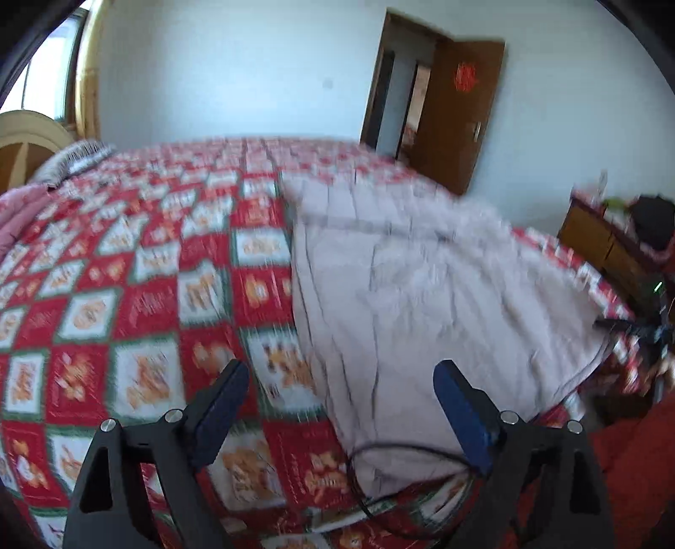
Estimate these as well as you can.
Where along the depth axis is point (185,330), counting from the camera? Point (185,330) sits about 0.209 m away.
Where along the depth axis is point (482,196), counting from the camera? Point (482,196) sits about 2.000 m away.
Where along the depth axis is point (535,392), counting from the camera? Point (535,392) sits about 0.226 m away.
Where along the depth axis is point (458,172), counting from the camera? Point (458,172) sits about 2.091 m away.
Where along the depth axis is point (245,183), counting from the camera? Point (245,183) sits about 0.523 m away.
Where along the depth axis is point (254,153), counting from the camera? Point (254,153) sits about 0.803 m away.
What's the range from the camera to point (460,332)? Point (460,332) sits about 0.248 m away.
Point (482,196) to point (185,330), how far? That's roughly 2.463 m.
